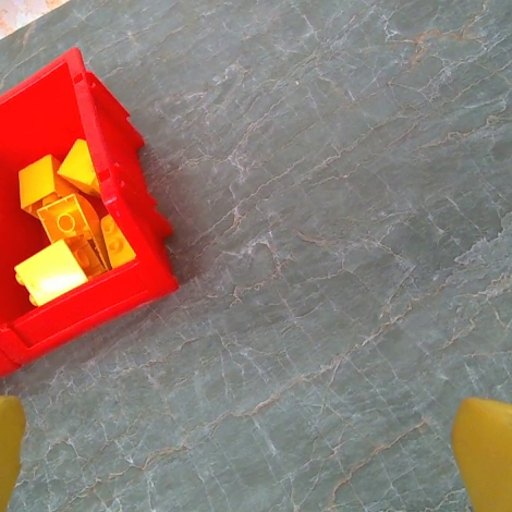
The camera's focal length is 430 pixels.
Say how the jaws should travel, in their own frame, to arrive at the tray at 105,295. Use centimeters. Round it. 8 to the left, 6 down, 15 forward
